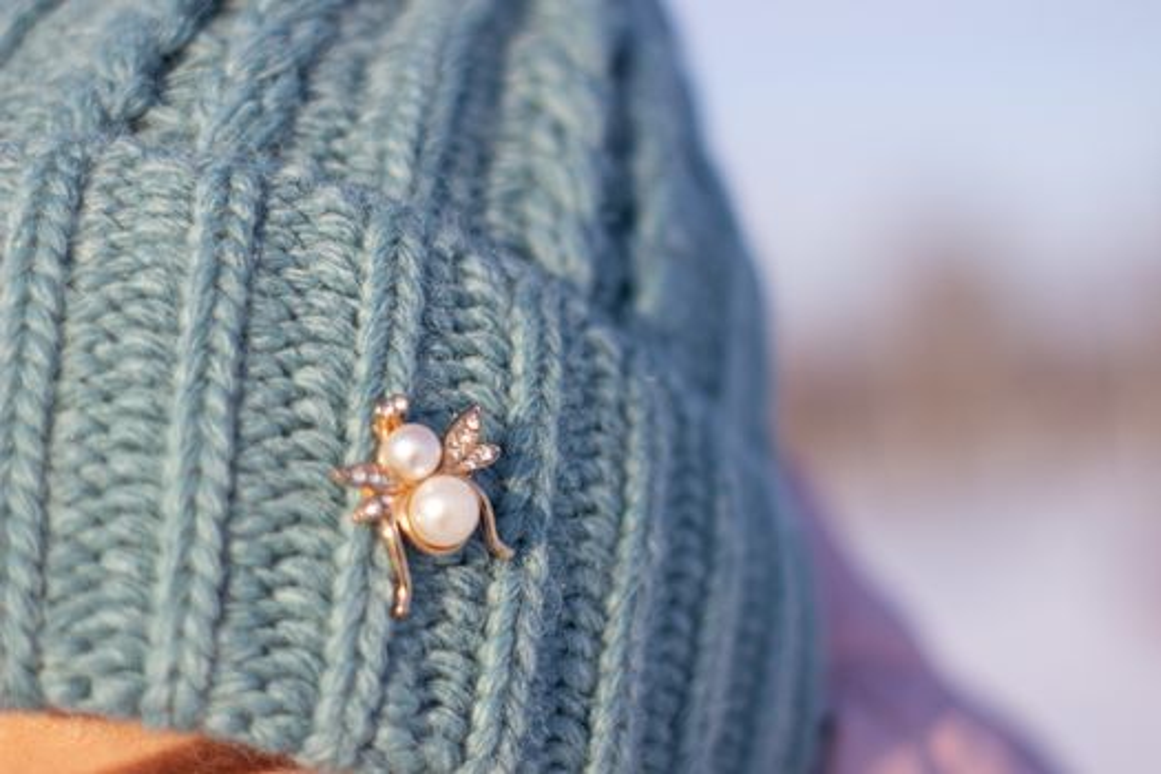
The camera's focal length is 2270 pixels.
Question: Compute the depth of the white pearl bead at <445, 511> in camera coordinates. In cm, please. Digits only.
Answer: 28.1

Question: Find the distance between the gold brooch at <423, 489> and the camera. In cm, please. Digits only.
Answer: 28.1

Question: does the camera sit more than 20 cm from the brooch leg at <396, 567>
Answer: Yes

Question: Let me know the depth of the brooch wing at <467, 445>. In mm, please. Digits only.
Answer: 287

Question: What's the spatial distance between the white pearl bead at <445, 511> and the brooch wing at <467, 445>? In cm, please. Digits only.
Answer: 1.0

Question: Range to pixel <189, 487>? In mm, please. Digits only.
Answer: 278

